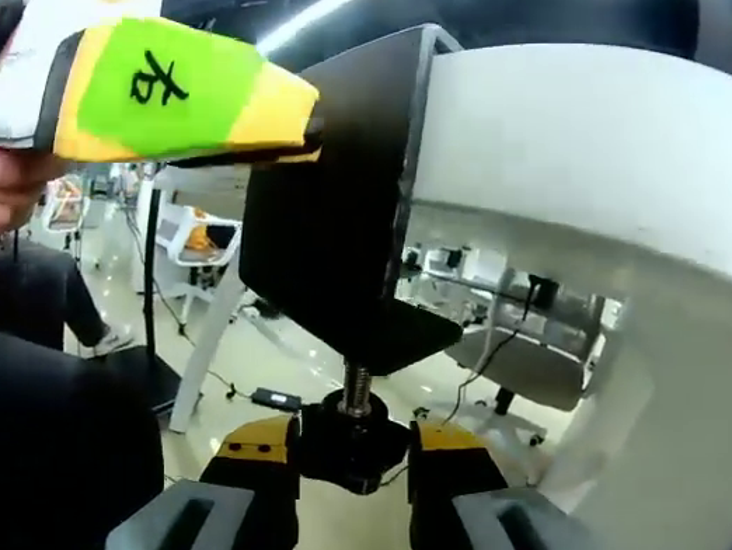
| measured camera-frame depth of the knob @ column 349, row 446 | 3 inches |
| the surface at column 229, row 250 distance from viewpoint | 55 inches |
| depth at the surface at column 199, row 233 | 51 inches |
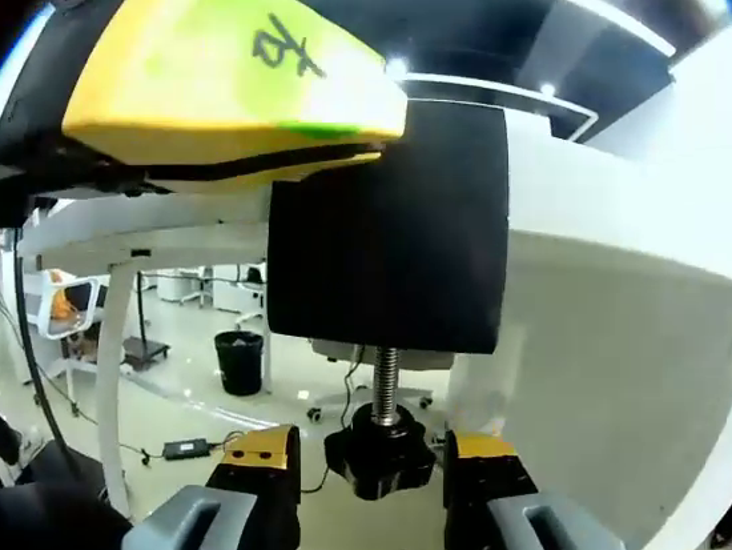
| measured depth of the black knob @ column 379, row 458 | 3 inches |
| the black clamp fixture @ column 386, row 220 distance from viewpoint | 2 inches |
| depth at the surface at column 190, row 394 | 45 inches |
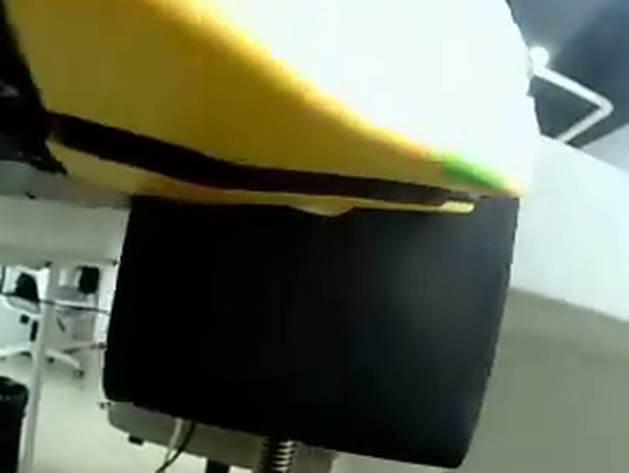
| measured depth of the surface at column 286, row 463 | 3 inches |
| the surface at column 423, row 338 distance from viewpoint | 2 inches |
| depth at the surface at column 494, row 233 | 2 inches |
